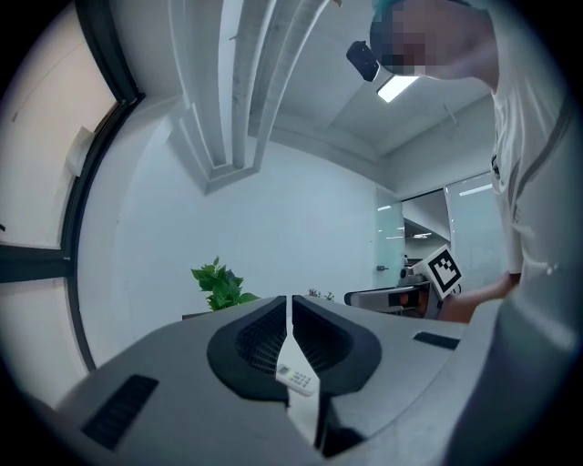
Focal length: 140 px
[request] Tell which is farther away: pixel (315, 273) or pixel (243, 262).
[reply] Pixel (315, 273)
[request] Camera-to-pixel (282, 158) range?
[reply] 5.5 ft
[request] I need the depth offset of pixel (293, 215) relative to pixel (211, 272), please.
[reply] 3.6 ft
[request] Looking at this photo, what's the depth of pixel (362, 279)?
[reply] 5.9 ft
[request] Length of the straight line joining pixel (243, 262) and pixel (282, 158)?
[reply] 4.5 ft
